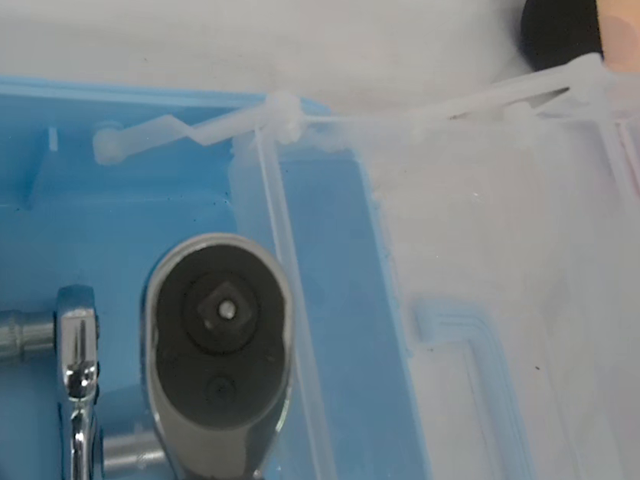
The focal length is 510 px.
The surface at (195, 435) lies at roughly 84 mm from the camera.
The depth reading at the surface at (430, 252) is 298 mm.
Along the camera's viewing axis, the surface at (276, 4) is 271 mm out.
